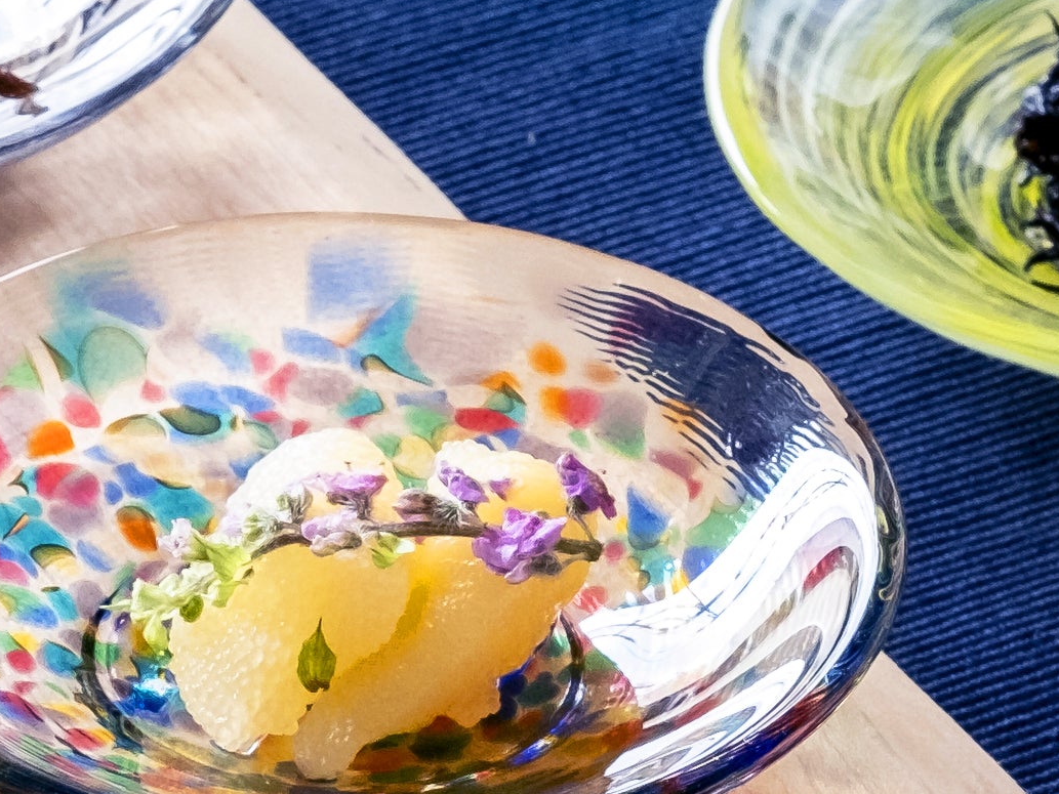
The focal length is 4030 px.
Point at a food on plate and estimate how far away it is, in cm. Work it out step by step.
Pixel: (369, 594)
Edges: (147, 653), (612, 506)
Size in the image = √((612 − 147)² + (653 − 506)²) = 488 px
Real size ≈ 4.3 cm
Depth = focal length × real size ÷ size in the image = 4030 × 4.3 ÷ 488 = 35.5 cm
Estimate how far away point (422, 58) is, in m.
0.502
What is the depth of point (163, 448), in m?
0.384
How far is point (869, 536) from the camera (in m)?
0.362
